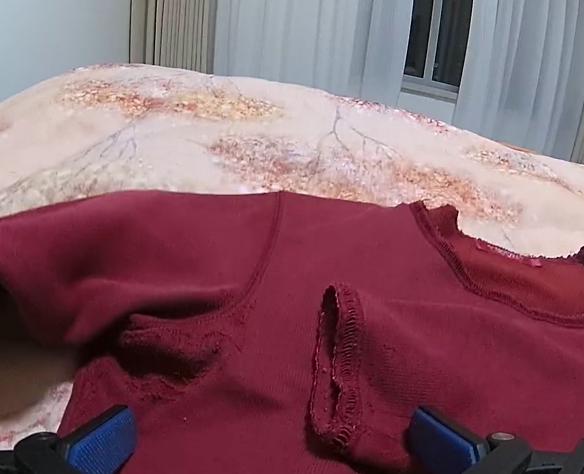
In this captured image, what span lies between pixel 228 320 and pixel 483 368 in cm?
11.5

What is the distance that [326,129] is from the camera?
514mm

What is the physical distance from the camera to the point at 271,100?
58.4cm

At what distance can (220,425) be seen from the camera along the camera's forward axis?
0.136 m

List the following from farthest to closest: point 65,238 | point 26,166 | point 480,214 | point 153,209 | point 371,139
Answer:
point 371,139, point 480,214, point 26,166, point 153,209, point 65,238

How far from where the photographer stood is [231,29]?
95.58 inches

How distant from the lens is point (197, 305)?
18.2 cm

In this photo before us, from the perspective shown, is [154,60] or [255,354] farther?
[154,60]

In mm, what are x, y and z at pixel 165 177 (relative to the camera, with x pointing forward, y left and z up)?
(323, 98, 49)

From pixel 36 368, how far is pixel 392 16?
2.687 m

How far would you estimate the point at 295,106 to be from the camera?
22.82 inches

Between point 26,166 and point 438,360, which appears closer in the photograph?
point 438,360

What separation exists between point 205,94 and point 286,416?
0.508m

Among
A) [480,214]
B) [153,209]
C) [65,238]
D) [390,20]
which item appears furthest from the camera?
[390,20]

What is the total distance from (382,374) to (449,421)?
0.148ft

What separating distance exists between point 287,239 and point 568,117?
2.911 meters

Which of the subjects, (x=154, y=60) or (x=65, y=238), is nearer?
(x=65, y=238)

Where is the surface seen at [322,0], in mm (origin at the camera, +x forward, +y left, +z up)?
(2314, -193, 1445)

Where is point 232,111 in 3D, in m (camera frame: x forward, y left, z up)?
(0.512, 0.071, 0.157)

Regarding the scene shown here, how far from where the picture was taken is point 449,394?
0.499 ft

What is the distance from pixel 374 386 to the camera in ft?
0.508

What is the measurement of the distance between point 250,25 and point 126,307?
8.616 feet

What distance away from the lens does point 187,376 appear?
0.153 m
